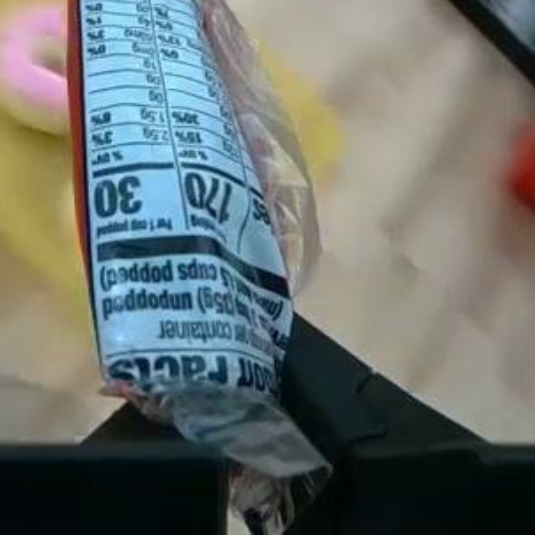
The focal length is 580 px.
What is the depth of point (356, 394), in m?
0.068
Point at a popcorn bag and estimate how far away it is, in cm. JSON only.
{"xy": [193, 192], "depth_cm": 8.3}
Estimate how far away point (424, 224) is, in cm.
43.7
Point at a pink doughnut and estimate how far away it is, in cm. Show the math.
Position in the image: (23, 39)
Opposite edges: (23, 10), (27, 125)
Span in the image = √((27 − 23)² + (125 − 10)²) = 115 px
Actual span ≈ 7.0 cm
Distance = focal length × actual span ÷ span in the image = 580 × 7.0 ÷ 115 = 35.3 cm
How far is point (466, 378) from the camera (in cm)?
39.8
